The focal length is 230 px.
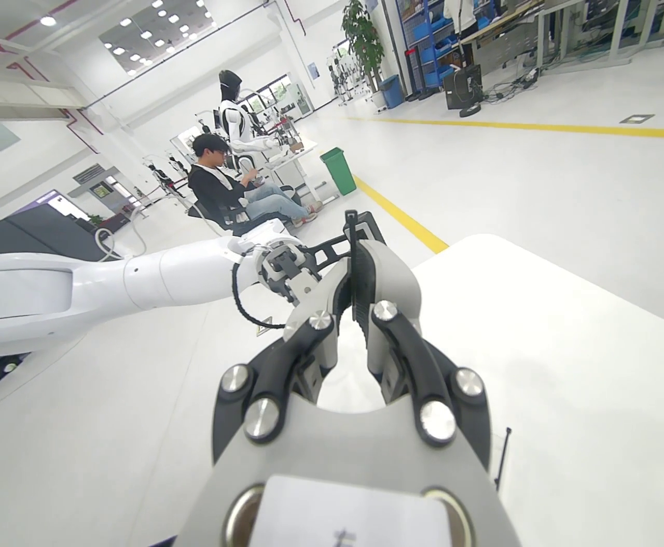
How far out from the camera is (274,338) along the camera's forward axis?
60.46 inches

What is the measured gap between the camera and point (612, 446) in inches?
9.29

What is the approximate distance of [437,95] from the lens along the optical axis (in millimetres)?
4051

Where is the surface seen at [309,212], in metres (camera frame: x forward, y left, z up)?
(2.572, 0.472, 0.477)

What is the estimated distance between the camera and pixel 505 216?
1459 millimetres

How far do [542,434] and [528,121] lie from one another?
283.8cm

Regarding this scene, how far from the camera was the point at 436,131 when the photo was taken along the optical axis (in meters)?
2.938

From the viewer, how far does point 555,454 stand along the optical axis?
249mm

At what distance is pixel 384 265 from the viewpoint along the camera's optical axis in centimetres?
9.9

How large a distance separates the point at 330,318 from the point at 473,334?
371 mm

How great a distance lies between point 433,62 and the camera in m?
3.786

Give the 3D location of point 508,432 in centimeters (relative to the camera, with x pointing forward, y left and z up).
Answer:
(27.3, -18.4, -20.9)

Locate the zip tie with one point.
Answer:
(350, 215)

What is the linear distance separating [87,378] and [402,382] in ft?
10.940

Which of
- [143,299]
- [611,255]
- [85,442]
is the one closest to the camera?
[143,299]

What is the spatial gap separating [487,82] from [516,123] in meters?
1.574

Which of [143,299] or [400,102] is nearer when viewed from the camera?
[143,299]

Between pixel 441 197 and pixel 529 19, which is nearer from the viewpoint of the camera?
pixel 441 197
